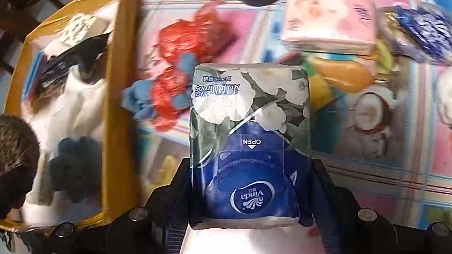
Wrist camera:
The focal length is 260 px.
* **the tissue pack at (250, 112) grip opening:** 5.1 cm
